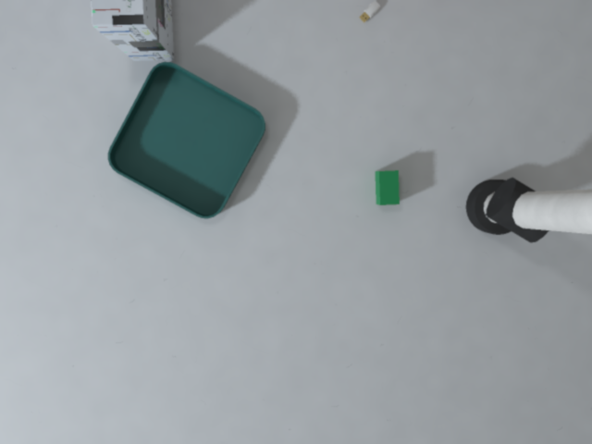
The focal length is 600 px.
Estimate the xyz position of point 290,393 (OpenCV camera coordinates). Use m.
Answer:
(-0.009, 0.284, 0.999)

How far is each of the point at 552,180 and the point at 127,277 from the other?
0.709 metres

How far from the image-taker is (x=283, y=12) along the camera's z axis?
95.3cm

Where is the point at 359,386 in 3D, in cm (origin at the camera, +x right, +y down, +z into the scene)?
(10.5, 27.2, 100.3)

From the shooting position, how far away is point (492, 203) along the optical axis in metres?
0.885

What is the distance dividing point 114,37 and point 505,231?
2.126 ft

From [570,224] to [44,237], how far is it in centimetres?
76.7

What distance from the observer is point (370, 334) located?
3.273 ft

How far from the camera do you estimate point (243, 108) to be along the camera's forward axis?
3.145 ft

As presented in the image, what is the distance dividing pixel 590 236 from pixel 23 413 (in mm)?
977

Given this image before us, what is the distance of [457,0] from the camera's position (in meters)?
0.963

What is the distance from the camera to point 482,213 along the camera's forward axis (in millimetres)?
955

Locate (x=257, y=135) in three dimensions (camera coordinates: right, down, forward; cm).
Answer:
(-6.2, -13.8, 96.3)

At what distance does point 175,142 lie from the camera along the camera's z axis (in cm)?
95.8

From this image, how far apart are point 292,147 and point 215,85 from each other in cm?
15.8

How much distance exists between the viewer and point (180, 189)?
964 mm

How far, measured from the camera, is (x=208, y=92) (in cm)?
95.4

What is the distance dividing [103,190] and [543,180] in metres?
0.713
